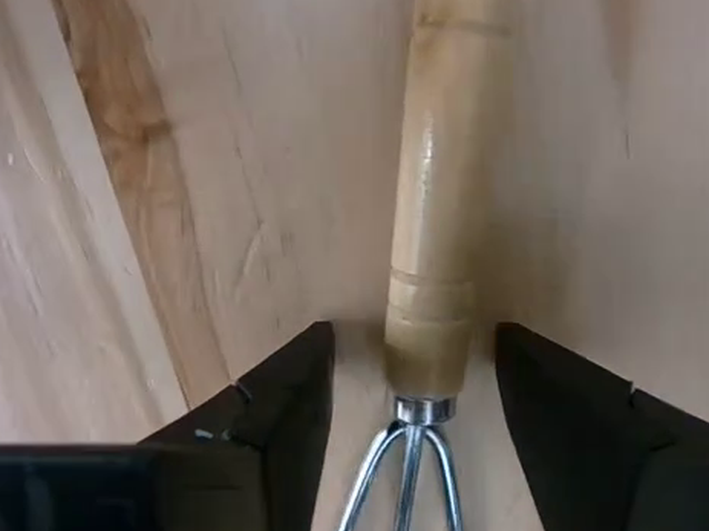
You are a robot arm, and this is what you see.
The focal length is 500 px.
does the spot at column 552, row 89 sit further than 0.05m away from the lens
Yes
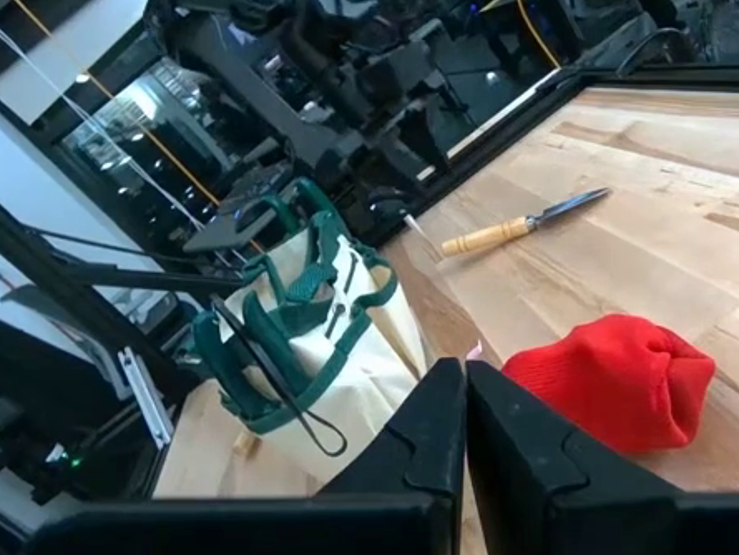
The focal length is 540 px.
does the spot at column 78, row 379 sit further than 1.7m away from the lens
Yes
